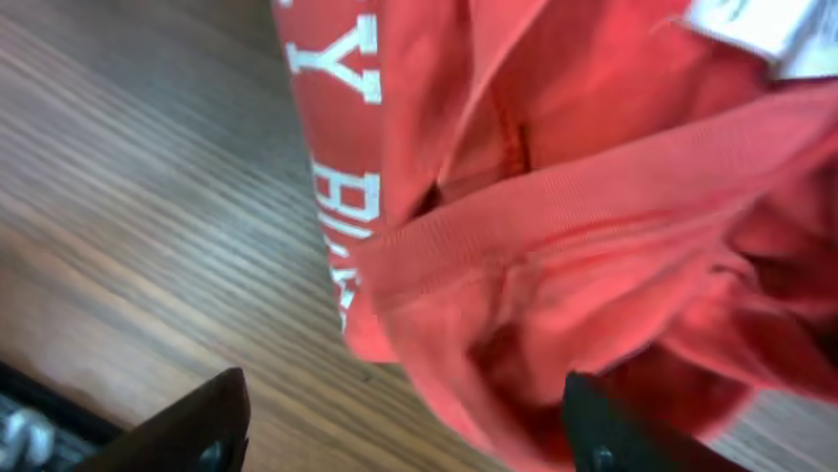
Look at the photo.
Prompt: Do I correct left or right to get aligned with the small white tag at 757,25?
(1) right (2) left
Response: 1

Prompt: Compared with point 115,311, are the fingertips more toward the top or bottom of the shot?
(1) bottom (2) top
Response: 1

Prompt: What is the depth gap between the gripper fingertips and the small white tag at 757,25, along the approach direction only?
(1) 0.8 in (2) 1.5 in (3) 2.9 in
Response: 1

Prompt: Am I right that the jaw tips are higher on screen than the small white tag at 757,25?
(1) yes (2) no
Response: 2

